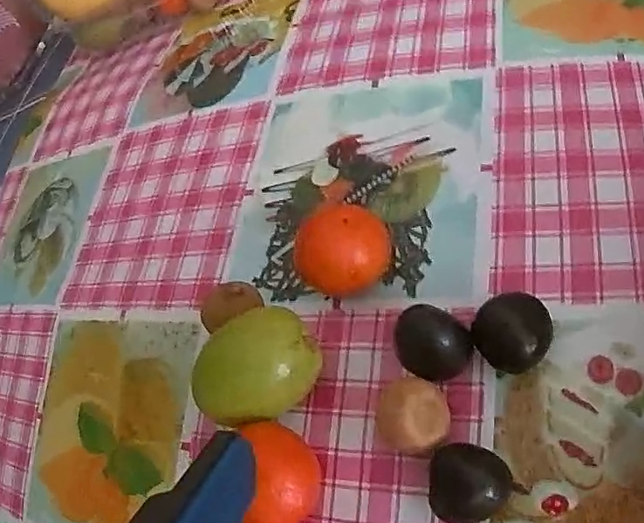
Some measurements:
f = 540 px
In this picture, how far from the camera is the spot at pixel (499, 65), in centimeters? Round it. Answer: 24 cm
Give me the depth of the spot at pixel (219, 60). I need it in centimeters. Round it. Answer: 33 cm
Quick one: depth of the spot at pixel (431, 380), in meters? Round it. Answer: 0.18 m
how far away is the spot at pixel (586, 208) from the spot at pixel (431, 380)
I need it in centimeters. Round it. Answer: 9 cm
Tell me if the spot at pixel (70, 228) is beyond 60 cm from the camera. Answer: Nope
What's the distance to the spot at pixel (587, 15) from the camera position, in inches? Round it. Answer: 9 in
